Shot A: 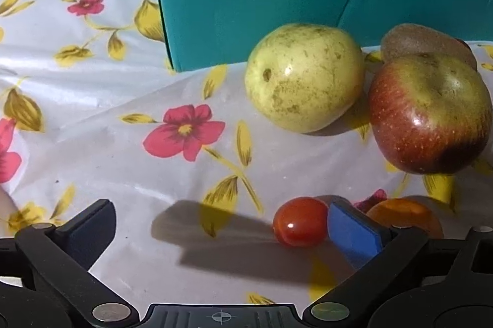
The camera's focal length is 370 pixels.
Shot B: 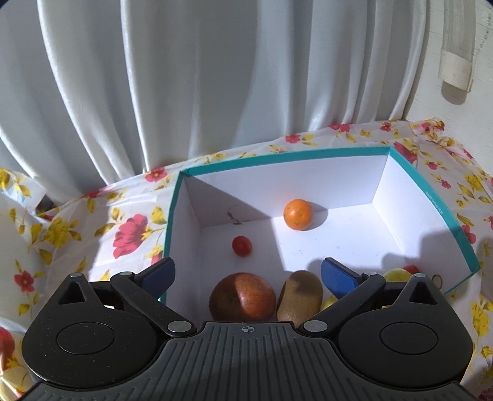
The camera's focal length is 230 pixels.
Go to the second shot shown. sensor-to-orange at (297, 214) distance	30.0 centimetres
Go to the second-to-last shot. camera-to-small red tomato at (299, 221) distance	15.9 centimetres
